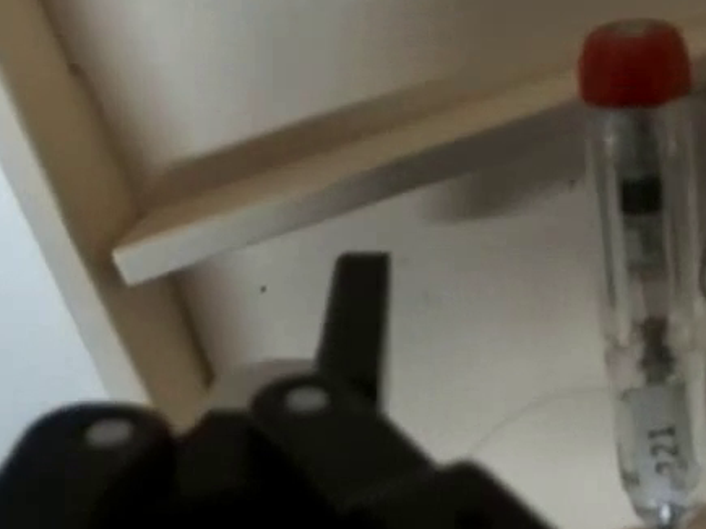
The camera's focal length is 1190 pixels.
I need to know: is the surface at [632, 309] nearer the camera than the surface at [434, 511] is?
no
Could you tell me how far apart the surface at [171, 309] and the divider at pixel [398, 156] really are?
0.048 m
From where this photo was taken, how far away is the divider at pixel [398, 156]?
0.187 m
